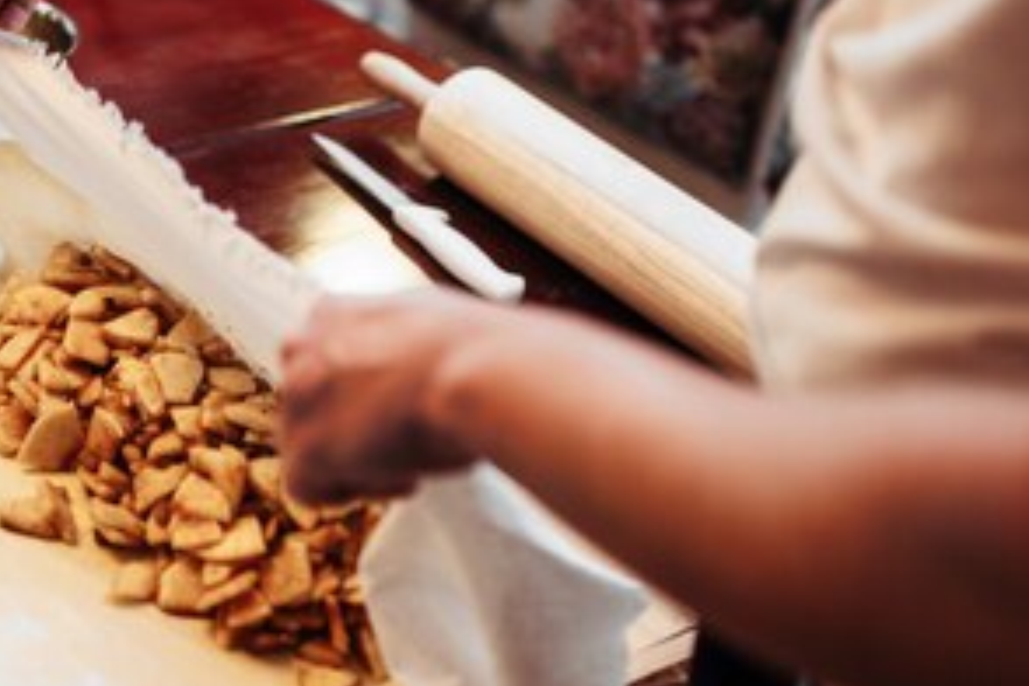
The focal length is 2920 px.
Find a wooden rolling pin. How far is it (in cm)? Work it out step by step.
Position in the image: (586, 204)
Endpoints: (369, 54), (747, 320)
Apparent span = √((747 − 369)² + (320 − 54)²) = 462 px
True span ≈ 29.8 cm
Distance = focal length × true span / apparent span = 2920 × 29.8 / 462 = 188.3 cm
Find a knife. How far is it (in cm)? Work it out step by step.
Position in the image: (425, 225)
Endpoints: (309, 134), (516, 299)
Apparent span = √((516 − 309)² + (299 − 134)²) = 265 px
True span ≈ 17.0 cm
Distance = focal length × true span / apparent span = 2920 × 17.0 / 265 = 187.3 cm
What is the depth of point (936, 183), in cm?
129.2
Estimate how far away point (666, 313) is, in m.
1.829
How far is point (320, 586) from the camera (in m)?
1.554
